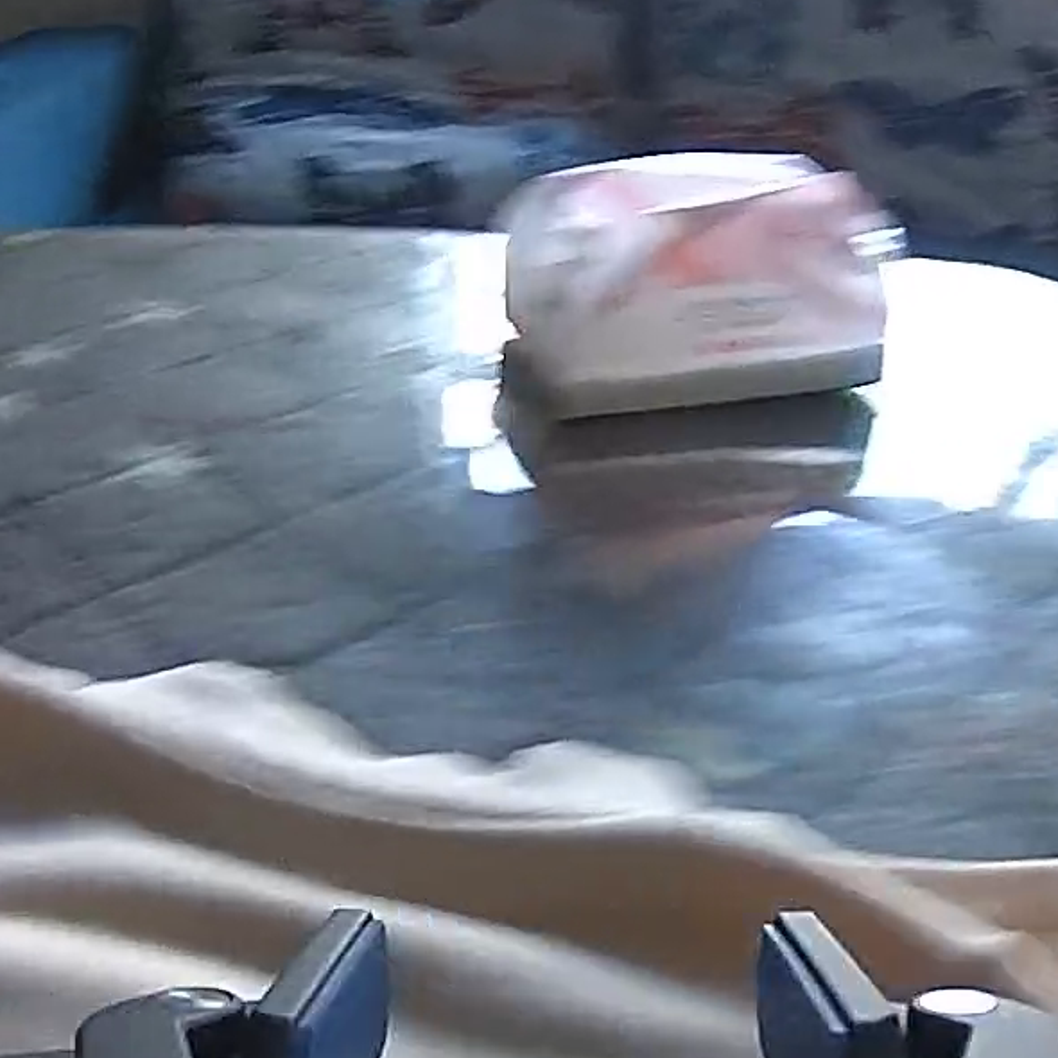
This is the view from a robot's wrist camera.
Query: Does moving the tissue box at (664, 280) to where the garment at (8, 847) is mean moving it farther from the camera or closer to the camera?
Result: Closer
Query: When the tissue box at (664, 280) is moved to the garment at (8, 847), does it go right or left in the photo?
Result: Left
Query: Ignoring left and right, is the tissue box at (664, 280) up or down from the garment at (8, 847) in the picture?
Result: Up
